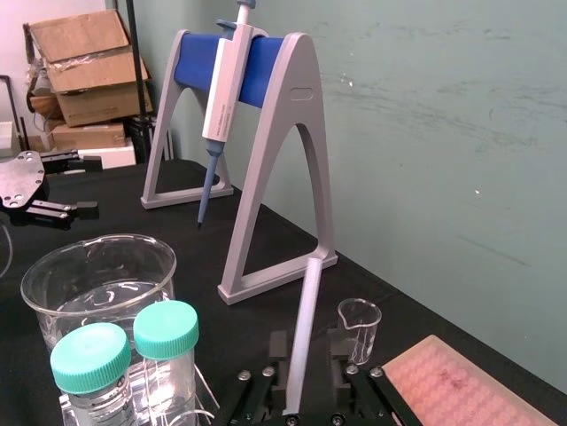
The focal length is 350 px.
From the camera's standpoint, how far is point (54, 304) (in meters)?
0.235

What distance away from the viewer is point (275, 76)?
32.2 centimetres

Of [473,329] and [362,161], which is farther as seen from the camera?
[362,161]

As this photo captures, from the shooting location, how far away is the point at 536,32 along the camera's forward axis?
1.550 feet

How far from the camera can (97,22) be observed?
1512 millimetres

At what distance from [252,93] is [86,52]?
1546 millimetres

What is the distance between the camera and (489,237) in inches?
23.12

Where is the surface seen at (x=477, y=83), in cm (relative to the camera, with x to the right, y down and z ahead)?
(30.1, -21.3, 54.6)

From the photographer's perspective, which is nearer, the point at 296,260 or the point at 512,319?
the point at 296,260

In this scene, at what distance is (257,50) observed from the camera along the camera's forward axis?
1.176ft

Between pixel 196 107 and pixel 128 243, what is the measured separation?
1.304 m

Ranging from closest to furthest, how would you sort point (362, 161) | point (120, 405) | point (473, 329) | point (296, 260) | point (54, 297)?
point (120, 405) → point (54, 297) → point (296, 260) → point (473, 329) → point (362, 161)

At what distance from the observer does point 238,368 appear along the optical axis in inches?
12.37

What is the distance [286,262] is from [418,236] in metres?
0.370

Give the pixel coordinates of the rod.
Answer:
(303, 329)

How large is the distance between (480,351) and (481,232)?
309 mm

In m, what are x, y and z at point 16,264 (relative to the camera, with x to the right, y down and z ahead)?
(-0.337, 0.057, 0.430)

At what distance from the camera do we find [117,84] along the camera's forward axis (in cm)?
161.1
